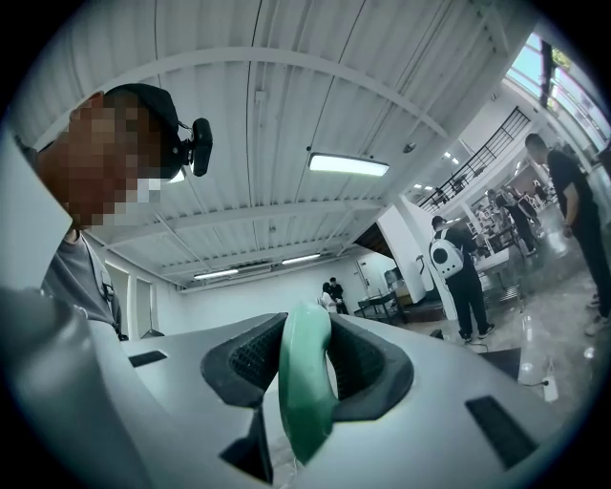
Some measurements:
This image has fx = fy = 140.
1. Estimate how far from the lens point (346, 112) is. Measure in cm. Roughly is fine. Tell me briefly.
The z-distance from the camera to point (346, 112) is 119 centimetres.
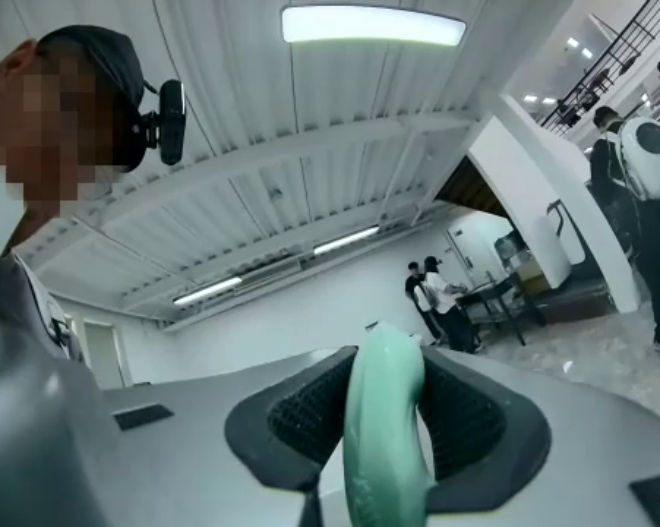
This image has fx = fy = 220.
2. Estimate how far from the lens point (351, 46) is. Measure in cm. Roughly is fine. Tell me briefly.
The z-distance from the camera to point (351, 46) is 113 centimetres.
